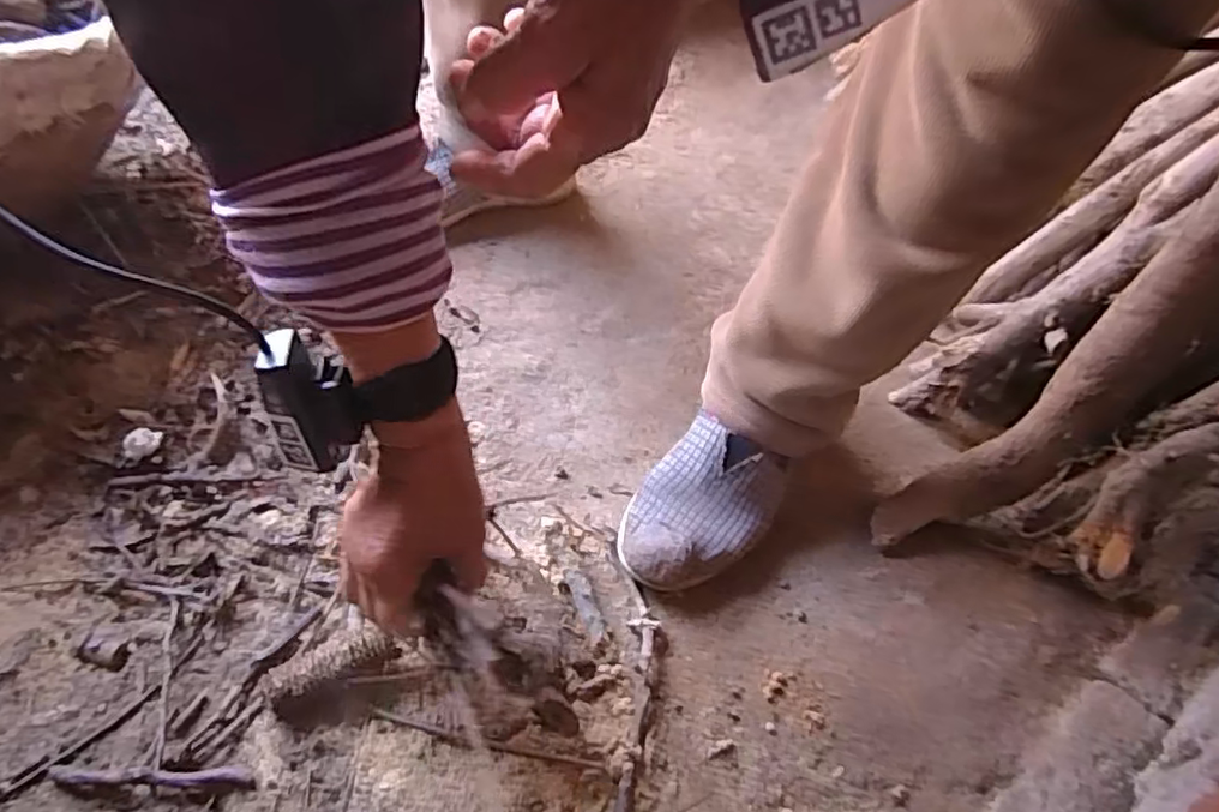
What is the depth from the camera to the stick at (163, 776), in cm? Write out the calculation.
Opposite edges: (49, 777), (254, 776)
Actual size across the line of sight ≈ 11.7 cm
Size in pixels = √((254 - 49)² + (777 - 776)²) = 205 px
Focal length ≈ 750 px
Depth = focal length × actual size / size in pixels = 750 × 11.7 / 205 = 42.8 cm
